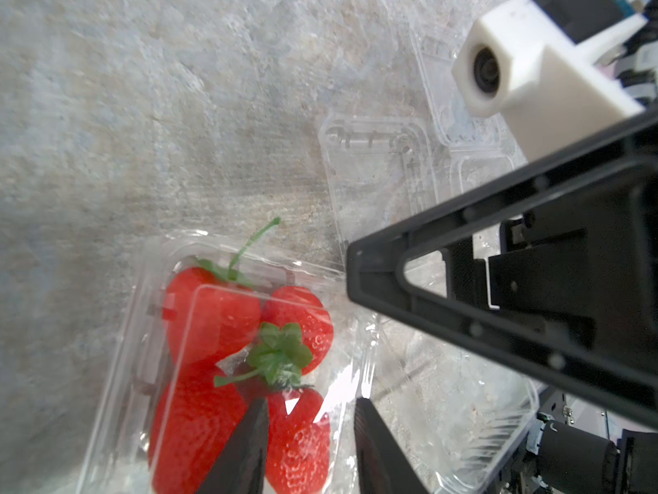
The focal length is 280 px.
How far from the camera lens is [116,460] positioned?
106 mm

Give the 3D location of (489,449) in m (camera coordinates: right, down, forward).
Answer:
(0.156, 0.186, 0.278)

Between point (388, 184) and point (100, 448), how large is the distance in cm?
21.3

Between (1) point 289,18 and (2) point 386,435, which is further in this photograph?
(1) point 289,18

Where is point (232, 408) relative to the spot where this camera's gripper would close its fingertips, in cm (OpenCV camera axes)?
(-3.1, 0.6, 0.8)

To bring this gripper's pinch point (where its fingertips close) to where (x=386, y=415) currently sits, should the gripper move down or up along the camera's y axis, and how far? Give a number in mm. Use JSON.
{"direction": "down", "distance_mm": 61}

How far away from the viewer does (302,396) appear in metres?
0.120

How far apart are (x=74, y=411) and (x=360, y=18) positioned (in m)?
0.270

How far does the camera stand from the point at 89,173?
10.7 centimetres

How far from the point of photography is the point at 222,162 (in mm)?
140

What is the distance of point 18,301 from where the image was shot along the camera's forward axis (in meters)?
0.092

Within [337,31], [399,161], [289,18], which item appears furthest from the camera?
[399,161]

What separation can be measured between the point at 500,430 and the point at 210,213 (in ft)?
1.124

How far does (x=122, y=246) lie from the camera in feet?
0.368

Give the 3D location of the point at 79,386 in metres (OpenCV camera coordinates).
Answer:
(-0.098, 0.051, 0.101)

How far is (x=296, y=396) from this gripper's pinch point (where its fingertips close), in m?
0.027

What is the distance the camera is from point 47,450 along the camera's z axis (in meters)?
0.094

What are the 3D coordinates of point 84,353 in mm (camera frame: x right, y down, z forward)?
(-97, 40, 102)

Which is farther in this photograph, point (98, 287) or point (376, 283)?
point (98, 287)

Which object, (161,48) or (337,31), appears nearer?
(161,48)

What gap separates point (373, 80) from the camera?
0.211 metres

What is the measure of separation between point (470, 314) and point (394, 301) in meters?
0.019

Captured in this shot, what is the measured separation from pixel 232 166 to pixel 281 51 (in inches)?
3.01

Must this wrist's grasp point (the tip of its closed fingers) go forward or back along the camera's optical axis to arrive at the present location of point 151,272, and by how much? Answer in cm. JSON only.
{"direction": "forward", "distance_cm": 2.4}

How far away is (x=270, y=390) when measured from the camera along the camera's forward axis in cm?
11.2

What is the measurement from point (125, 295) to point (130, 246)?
0.020 m

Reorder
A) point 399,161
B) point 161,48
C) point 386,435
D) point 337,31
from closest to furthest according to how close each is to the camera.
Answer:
point 386,435
point 161,48
point 337,31
point 399,161
